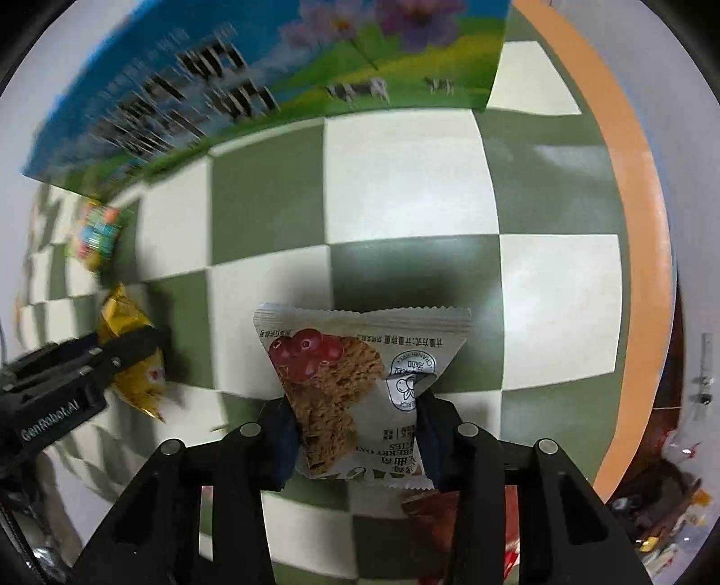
Point (249, 164) from point (521, 304), distance (cm)?
14.3
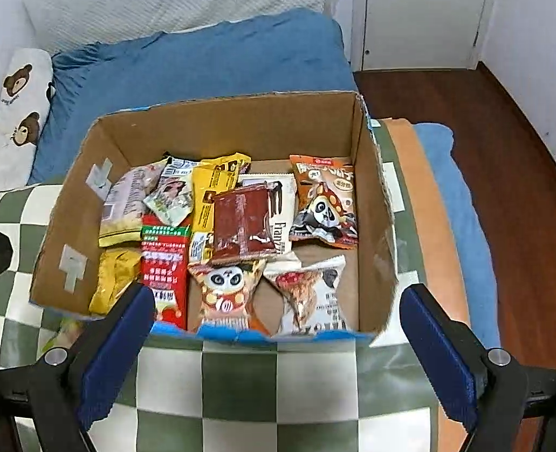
Point (52, 329) from point (294, 146), distance (cm)?
39.3
